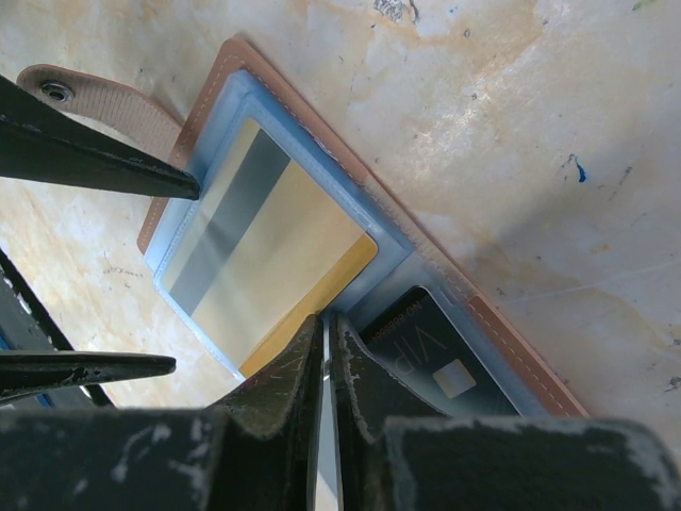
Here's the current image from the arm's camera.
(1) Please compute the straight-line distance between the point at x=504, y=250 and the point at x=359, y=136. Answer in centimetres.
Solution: 4.9
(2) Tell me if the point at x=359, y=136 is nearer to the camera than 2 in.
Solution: No.
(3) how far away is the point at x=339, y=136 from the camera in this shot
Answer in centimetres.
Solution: 12.9
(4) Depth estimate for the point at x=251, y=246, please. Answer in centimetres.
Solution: 14.8
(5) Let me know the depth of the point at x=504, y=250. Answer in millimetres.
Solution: 115
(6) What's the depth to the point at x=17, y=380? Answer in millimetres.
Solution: 111
